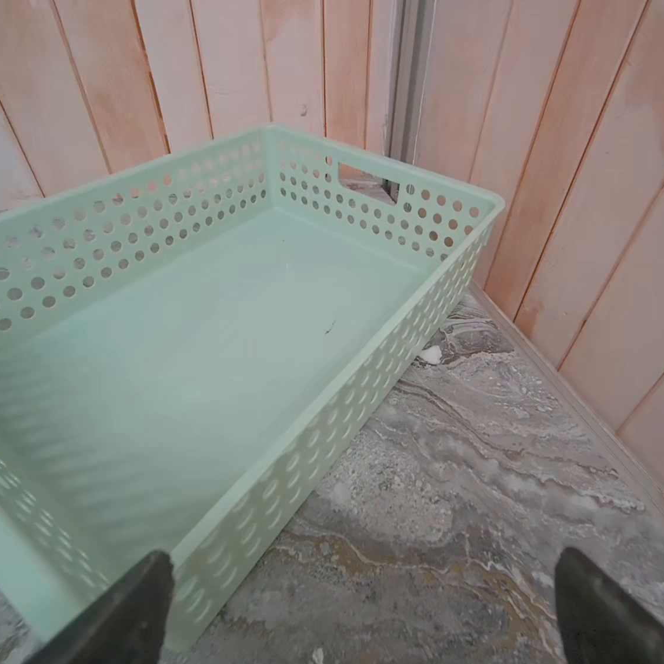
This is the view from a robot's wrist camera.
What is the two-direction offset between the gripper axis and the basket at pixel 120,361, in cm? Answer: left 16.5 / down 4.5
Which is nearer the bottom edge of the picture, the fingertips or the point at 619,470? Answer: the fingertips
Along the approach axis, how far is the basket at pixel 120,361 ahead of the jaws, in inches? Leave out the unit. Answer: 7.1
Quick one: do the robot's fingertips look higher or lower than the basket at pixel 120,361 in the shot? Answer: lower
